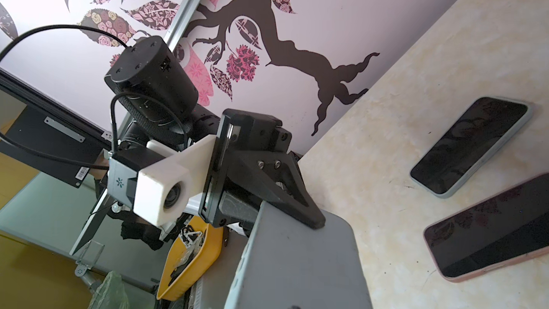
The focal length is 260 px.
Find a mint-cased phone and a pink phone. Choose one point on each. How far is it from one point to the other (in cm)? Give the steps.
Mint-cased phone: pixel (472, 144), depth ≈ 36.3 cm
Pink phone: pixel (516, 227), depth ≈ 28.3 cm
Difference across the image ≈ 9.7 cm
Depth difference = 36.3 − 28.3 = 8.0 cm
Straight-line distance = √(difference across the image² + depth difference²) = √(9.7² + 8.0²) = 12.6 cm
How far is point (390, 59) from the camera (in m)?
0.661
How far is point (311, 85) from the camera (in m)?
0.693
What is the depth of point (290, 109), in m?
0.727
